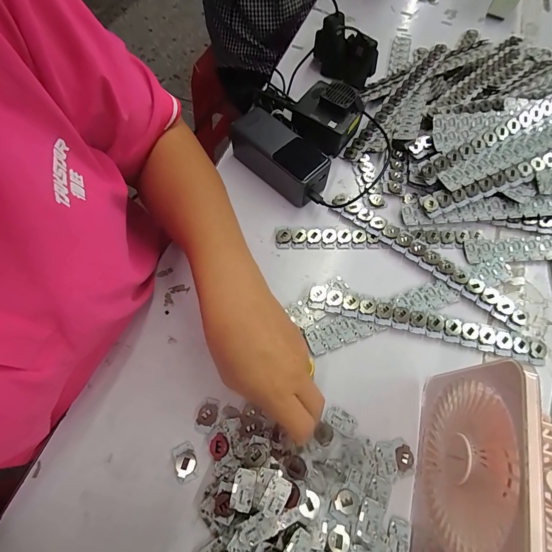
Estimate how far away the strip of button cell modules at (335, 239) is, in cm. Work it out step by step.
Edge pixels: (274, 237), (378, 239)
Physical size ≈ 12.5 cm
Size in the image = √((378 − 274)² + (239 − 237)²) = 104 px
Focal length ≈ 320 px
Distance = focal length × physical size / size in the image = 320 × 12.5 / 104 = 38.5 cm
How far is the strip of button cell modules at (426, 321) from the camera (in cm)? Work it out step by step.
Edge pixels: (308, 293), (546, 354)
Physical size ≈ 26.2 cm
Size in the image = √((546 − 308)² + (354 − 293)²) = 246 px
Distance = focal length × physical size / size in the image = 320 × 26.2 / 246 = 34.1 cm
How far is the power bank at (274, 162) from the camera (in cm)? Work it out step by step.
Edge pixels: (234, 121), (322, 191)
Physical size ≈ 14.3 cm
Size in the image = √((322 − 234)² + (191 − 121)²) = 112 px
Distance = focal length × physical size / size in the image = 320 × 14.3 / 112 = 40.9 cm
